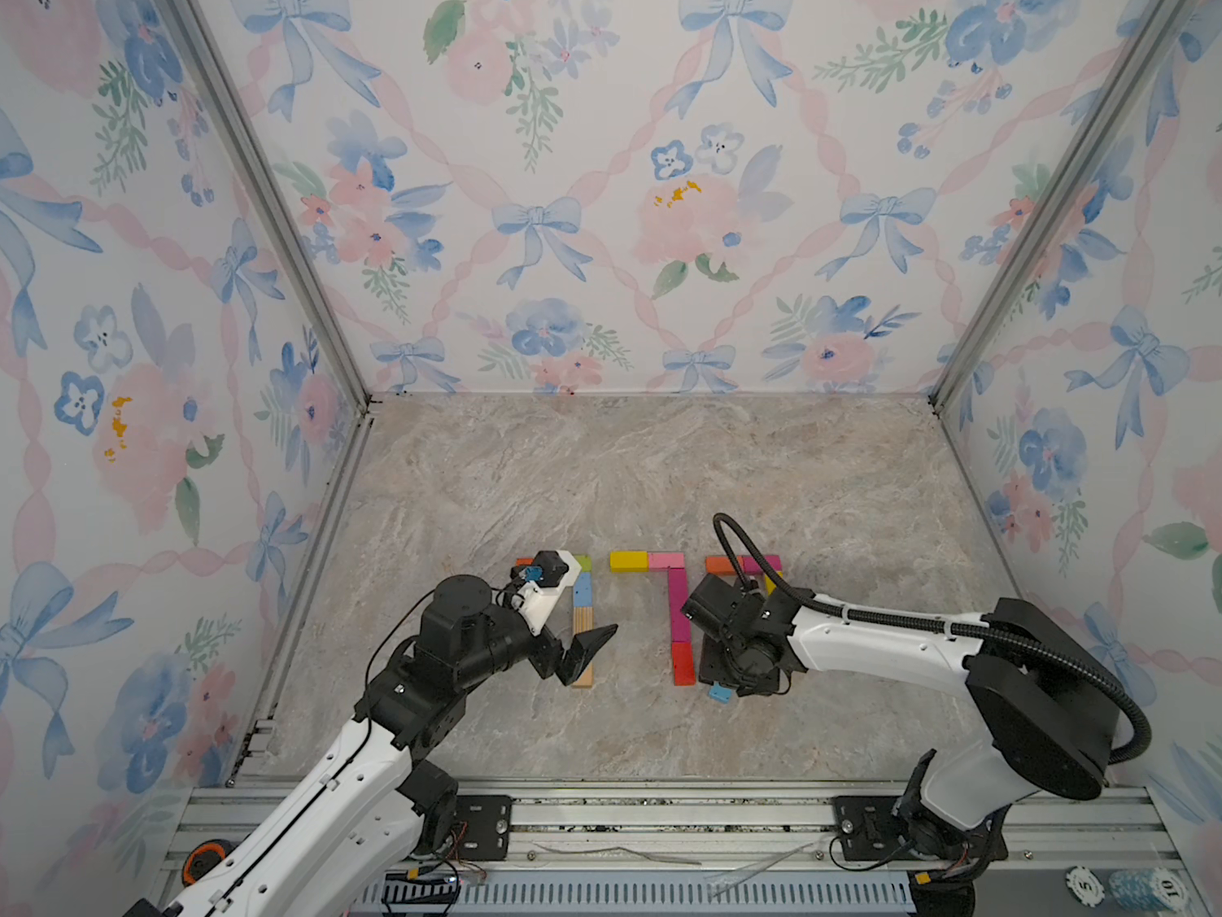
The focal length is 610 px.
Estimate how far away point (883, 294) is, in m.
1.088
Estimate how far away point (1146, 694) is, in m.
0.784
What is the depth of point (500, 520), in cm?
105.2
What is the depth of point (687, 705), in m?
0.859
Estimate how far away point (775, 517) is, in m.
1.063
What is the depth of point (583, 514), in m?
1.062
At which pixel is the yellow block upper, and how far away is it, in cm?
(619, 561), 99.4 cm
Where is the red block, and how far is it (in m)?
(682, 653), 0.896 m
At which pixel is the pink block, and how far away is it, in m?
(658, 561), 0.994 m
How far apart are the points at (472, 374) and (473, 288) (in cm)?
20.9
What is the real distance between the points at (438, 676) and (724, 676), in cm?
37.0
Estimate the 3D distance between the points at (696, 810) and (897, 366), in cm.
90.2
